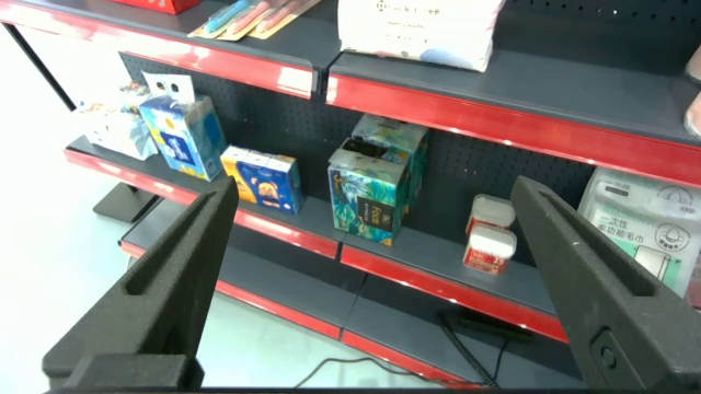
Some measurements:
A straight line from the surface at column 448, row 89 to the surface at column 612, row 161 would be 193 mm long.
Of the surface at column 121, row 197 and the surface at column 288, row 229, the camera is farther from the surface at column 121, row 197.
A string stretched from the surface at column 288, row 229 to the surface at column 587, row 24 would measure 620 mm.
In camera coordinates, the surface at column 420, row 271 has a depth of 697 mm.
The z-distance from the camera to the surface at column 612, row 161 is 388 mm.
